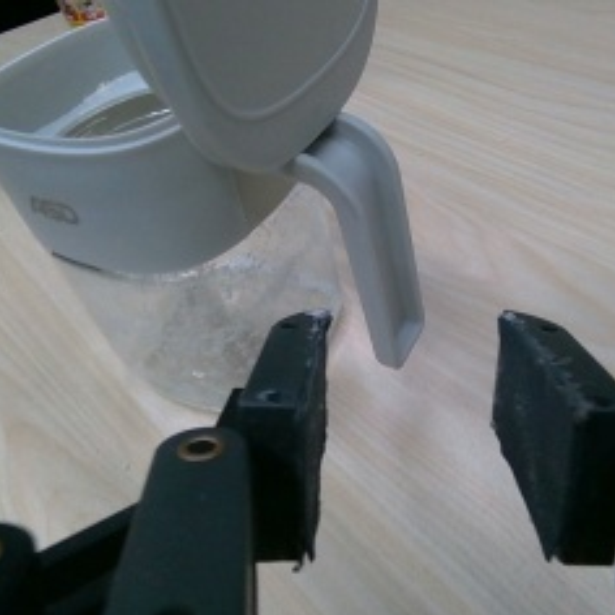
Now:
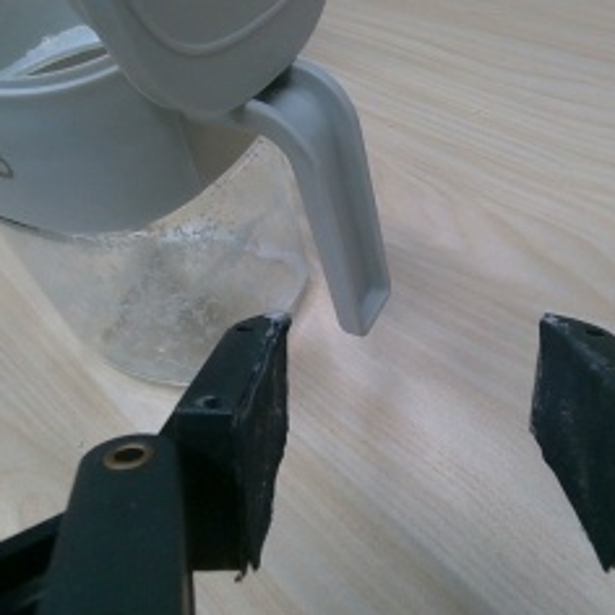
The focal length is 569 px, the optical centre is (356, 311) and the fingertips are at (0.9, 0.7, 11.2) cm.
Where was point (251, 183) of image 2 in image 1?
[293, 222]
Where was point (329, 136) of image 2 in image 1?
[371, 184]
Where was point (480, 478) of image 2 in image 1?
[511, 507]
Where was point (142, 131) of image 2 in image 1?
[197, 183]
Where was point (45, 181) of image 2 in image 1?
[107, 227]
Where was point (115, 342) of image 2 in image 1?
[160, 369]
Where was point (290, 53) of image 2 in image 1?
[335, 108]
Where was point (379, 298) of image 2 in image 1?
[413, 331]
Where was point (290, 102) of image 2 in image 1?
[334, 153]
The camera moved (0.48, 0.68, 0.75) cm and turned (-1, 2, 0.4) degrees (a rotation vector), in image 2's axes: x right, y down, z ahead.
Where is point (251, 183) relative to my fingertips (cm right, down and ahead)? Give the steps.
Match in image 1: (293, 222)
Lens distortion: small
With the camera's turn undone = (293, 222) rotated by (1, -2, -0.4) degrees = (272, 212)
Shift in y = 212 - 183 = 29 px
Pixels from centre = 212 - 311 = -99 px
Depth = (focal length * move down - pixels from centre * move ahead) / shift = (569 * 0.68 - (-99) * 0.75) / 29 = (386.92 - (-74.25)) / 29 = 461.17 / 29 = 15.9 cm
Right of the camera = (x - centre x) * depth / focal length = (251 - 356) * 15.9 / 569 = -2.9 cm
Down from the camera = (y - centre y) * depth / focal length = (183 - 311) * 15.9 / 569 = -3.6 cm
Offset = (right, down, depth) - fingertips = (-2.9, -3.6, 15.9) - (0.9, 0.7, 11.2) = (-3.8, -4.3, 4.7) cm
Between the fingers? no
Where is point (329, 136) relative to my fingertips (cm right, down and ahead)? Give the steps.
Match in image 1: (371, 184)
Lens distortion: small
With the camera's turn undone = (371, 184) rotated by (1, -2, -0.4) degrees = (350, 174)
Shift in y = 174 - 136 = 38 px
Pixels from centre = 174 - 311 = -137 px
Depth = (focal length * move down - pixels from centre * move ahead) / shift = (569 * 0.68 - (-137) * 0.75) / 38 = (386.92 - (-102.75)) / 38 = 489.67 / 38 = 12.9 cm
Right of the camera = (x - centre x) * depth / focal length = (329 - 356) * 12.9 / 569 = -0.6 cm
Down from the camera = (y - centre y) * depth / focal length = (136 - 311) * 12.9 / 569 = -4.0 cm
Offset = (right, down, depth) - fingertips = (-0.6, -4.0, 12.9) - (0.9, 0.7, 11.2) = (-1.5, -4.7, 1.7) cm
Between the fingers? no
